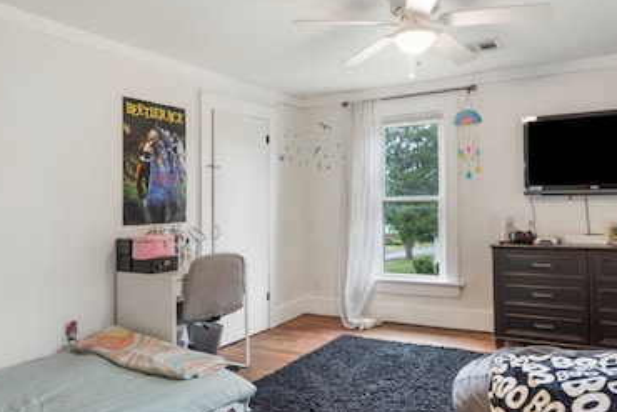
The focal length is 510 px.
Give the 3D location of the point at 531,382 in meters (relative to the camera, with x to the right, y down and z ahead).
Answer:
(0.95, 0.75, 2.16)

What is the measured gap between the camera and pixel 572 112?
4.19 meters

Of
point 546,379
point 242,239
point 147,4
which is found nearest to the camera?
point 546,379

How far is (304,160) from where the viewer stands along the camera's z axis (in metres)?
5.57

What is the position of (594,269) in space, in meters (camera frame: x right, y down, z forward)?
(2.11, 0.46, 3.70)

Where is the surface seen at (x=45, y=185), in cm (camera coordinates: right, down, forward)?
(-162, -13, 318)

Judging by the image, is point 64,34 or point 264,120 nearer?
point 64,34

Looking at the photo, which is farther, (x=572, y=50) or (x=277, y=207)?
(x=277, y=207)

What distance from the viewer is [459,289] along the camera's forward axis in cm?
472

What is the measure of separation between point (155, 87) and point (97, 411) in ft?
7.78

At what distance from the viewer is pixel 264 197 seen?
4949mm

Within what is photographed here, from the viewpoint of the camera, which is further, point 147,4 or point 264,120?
point 264,120

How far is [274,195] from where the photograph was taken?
5094 mm

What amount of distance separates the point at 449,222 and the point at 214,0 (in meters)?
2.97

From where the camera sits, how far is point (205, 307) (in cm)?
345

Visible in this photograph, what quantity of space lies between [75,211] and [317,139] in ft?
9.17

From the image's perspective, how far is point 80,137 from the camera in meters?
3.38

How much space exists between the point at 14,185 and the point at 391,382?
2.63 meters

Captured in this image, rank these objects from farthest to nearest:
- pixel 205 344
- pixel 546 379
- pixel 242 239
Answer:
pixel 242 239
pixel 205 344
pixel 546 379

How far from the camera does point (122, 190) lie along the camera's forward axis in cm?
365

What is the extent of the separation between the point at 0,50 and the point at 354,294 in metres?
3.52

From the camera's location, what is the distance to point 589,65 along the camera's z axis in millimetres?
4093

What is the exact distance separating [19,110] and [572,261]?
3893mm
